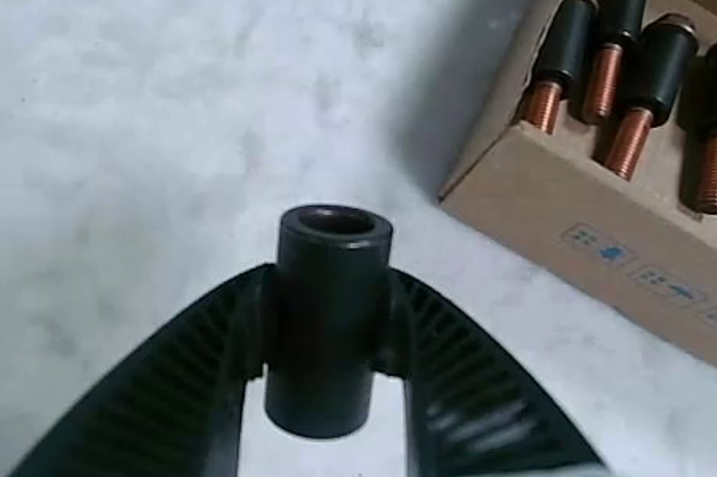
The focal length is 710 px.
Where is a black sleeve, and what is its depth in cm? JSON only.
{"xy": [327, 319], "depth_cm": 12.1}
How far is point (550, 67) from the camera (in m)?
0.229
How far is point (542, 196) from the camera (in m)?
0.191
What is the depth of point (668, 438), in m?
0.206
